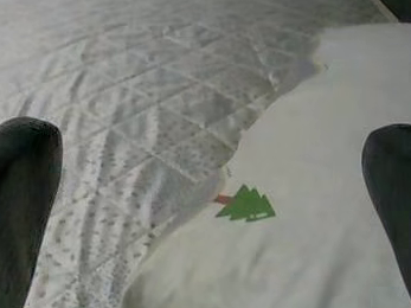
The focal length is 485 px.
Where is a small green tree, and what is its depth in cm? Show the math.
Location: (246, 205)
Opposite edges: (217, 203), (270, 203)
Size in pixels = 270 - 217 = 53 px
Physical size ~ 4.6 cm
Distance from the camera = focal length * physical size / size in pixels = 485 * 4.6 / 53 = 42.1 cm
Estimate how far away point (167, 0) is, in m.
1.134
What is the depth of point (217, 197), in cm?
42.6
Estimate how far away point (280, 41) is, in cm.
95.0
